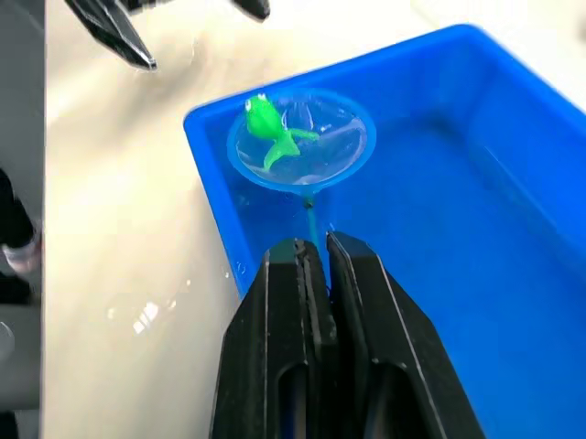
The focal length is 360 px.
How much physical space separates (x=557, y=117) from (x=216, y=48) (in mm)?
305

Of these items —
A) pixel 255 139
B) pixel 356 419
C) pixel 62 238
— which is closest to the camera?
pixel 356 419

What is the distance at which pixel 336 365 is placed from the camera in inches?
2.42

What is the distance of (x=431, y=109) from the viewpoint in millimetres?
255

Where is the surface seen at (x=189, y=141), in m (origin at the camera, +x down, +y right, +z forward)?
(-0.042, -0.058, 0.200)

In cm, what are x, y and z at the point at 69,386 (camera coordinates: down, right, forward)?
(10.1, -13.3, 21.0)

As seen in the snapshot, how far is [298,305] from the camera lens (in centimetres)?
6.3

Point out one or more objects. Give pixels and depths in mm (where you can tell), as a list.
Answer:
- green toy fish [264,123]: 174 mm
- net [301,141]

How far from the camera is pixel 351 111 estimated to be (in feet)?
0.59

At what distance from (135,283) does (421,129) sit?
22.6 cm

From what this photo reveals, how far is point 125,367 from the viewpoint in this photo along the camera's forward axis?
211mm

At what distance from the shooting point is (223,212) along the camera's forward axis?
0.18m

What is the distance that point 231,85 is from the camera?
1.073 ft

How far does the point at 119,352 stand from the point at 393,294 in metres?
0.21

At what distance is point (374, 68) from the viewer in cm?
21.9

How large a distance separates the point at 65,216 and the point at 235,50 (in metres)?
0.22

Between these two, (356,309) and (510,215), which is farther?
(510,215)

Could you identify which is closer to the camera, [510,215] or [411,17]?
[510,215]
